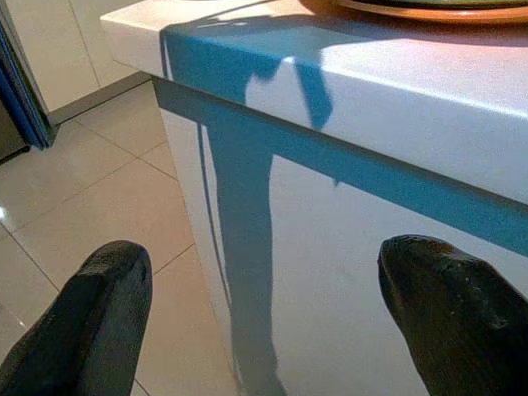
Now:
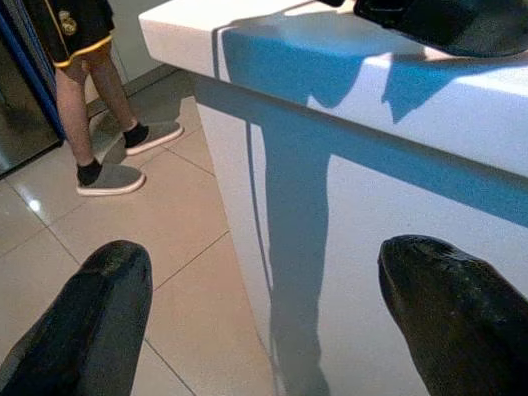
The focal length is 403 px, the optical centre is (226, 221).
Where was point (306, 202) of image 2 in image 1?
[260, 205]
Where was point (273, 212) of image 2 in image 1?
[230, 215]
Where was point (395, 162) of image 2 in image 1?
[338, 163]
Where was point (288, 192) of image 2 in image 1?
[243, 195]
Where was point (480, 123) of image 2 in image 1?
[407, 123]
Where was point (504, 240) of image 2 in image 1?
hidden
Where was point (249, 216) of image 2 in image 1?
[208, 220]
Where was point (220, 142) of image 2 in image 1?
[179, 145]
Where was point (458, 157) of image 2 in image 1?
[392, 157]
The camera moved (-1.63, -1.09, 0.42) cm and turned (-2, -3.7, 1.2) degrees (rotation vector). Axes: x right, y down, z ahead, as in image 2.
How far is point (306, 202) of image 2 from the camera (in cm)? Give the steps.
In image 1: (260, 205)
Lens distortion: small
Without the rotation = (260, 205) rotated by (2, 3.7, -1.2) degrees = (286, 190)
Disparity in x = 286 - 306 = -20 px
Pixels from centre = 286 - 226 = 60 px
Depth = (focal length * move right - pixels from centre * move ahead) / disparity = (403 * (-1.63) - 60 * 0.42) / (-20) = (-656.89 - 25.2) / (-20) = -682.09 / (-20) = 34.1 cm
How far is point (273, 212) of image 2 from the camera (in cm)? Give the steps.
In image 1: (230, 215)
Lens distortion: small
Without the rotation = (230, 215) rotated by (2, 3.7, -1.2) degrees = (256, 201)
Disparity in x = 256 - 273 = -17 px
Pixels from centre = 256 - 226 = 30 px
Depth = (focal length * move right - pixels from centre * move ahead) / disparity = (403 * (-1.63) - 30 * 0.42) / (-17) = (-656.89 - 12.6) / (-17) = -669.49 / (-17) = 39.4 cm
